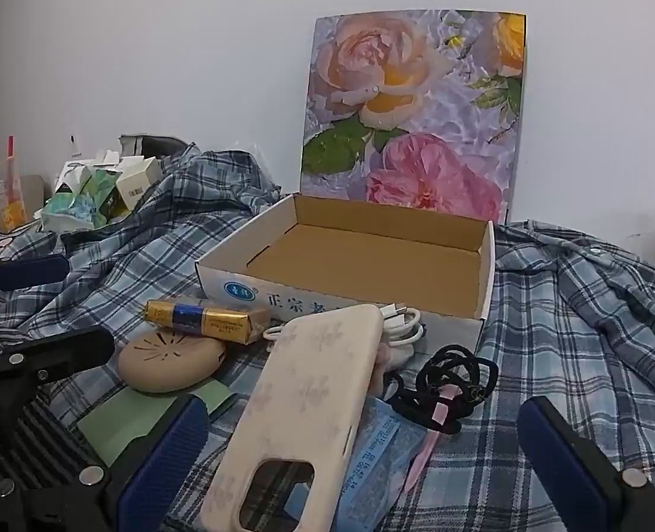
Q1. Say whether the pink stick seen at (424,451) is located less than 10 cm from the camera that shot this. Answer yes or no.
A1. No

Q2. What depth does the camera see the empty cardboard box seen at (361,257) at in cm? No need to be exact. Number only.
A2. 38

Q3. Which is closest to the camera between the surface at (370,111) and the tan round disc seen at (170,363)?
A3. tan round disc seen at (170,363)

